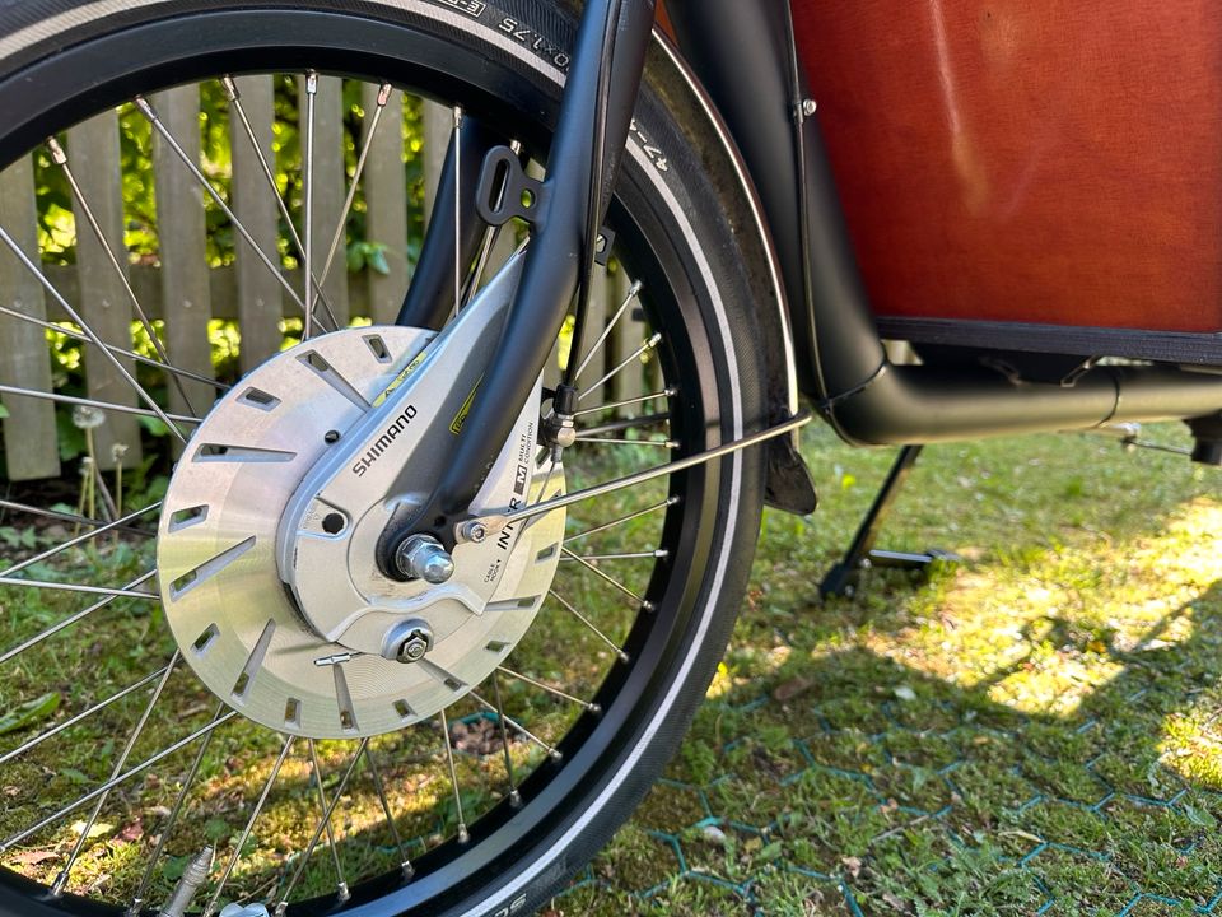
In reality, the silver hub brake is 7.3 inches wide.
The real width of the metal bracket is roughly 1.2 inches.
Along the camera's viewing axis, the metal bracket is 24.8 inches out.
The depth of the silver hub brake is 25.2 inches.
